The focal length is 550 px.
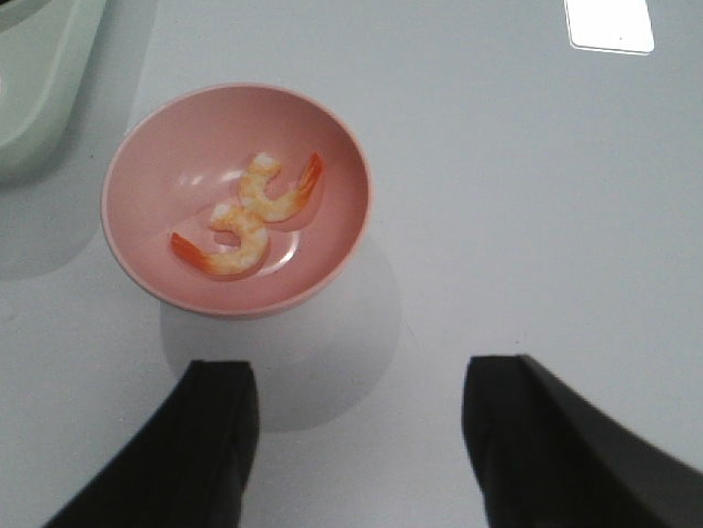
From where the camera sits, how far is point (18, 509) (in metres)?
0.268

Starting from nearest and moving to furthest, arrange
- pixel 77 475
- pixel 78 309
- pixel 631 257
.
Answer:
pixel 77 475 < pixel 78 309 < pixel 631 257

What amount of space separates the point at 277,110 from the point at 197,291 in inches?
4.39

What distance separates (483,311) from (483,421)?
230 mm

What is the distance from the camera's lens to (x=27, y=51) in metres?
0.301

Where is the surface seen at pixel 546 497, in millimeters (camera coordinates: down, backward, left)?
(32, -77, -27)

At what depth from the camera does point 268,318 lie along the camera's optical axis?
0.314 metres

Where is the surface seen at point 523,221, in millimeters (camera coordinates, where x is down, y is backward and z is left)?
(-27, -347, -109)

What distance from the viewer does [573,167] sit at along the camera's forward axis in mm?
365

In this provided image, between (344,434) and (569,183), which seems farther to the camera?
(569,183)

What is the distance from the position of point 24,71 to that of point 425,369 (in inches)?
10.71

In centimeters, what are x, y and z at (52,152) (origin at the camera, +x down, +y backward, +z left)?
(-7.0, -34.5, 18.8)

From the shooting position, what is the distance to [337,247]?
29.5 centimetres

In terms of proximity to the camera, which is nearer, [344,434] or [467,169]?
[344,434]

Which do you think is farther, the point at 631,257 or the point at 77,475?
the point at 631,257

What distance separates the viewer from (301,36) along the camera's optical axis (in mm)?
397

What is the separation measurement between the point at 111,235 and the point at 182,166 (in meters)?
0.069

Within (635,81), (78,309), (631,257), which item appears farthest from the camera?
(635,81)

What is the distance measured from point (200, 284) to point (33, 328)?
3.71 inches

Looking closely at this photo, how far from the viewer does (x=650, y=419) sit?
30.3 cm

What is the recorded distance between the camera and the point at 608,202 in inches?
14.01

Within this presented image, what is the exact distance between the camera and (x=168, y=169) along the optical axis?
306 mm

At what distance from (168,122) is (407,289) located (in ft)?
0.536
